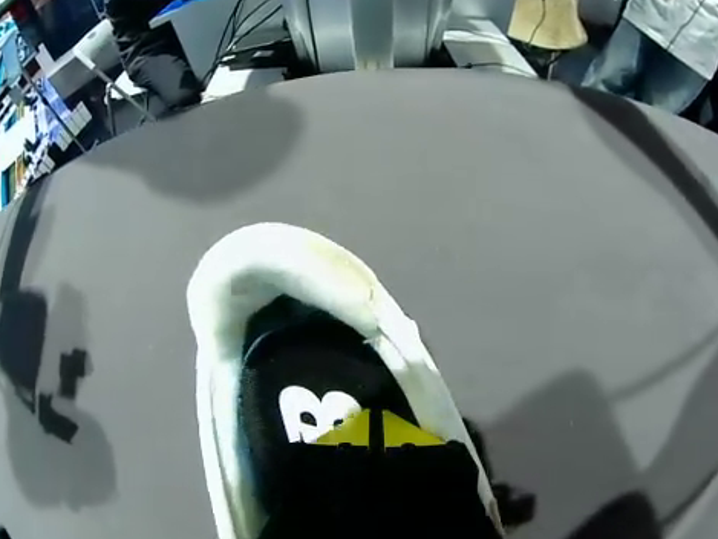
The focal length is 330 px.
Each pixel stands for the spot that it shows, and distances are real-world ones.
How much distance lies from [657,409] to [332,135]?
319mm

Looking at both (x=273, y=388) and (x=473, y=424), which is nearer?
(x=273, y=388)

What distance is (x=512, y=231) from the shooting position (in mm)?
196

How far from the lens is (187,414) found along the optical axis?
16.5 centimetres

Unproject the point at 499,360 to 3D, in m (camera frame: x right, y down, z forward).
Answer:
(0.078, 0.050, 0.164)

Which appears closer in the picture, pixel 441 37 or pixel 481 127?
pixel 481 127

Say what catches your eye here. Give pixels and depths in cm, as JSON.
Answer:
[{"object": "dark insole", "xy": [288, 372], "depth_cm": 10.6}]

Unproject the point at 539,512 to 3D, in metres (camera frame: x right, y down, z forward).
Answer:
(0.099, 0.137, 0.123)

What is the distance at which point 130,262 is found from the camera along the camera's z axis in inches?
8.40

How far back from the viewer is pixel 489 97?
10.10 inches

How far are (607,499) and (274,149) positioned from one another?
0.347m

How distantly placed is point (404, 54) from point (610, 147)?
0.461m

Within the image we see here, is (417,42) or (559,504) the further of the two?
(417,42)

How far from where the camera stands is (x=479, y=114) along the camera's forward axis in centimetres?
24.6

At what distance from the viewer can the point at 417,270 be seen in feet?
0.623

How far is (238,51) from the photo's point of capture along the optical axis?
0.699 m

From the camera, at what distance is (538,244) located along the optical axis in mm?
191

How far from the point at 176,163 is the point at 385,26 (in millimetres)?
445
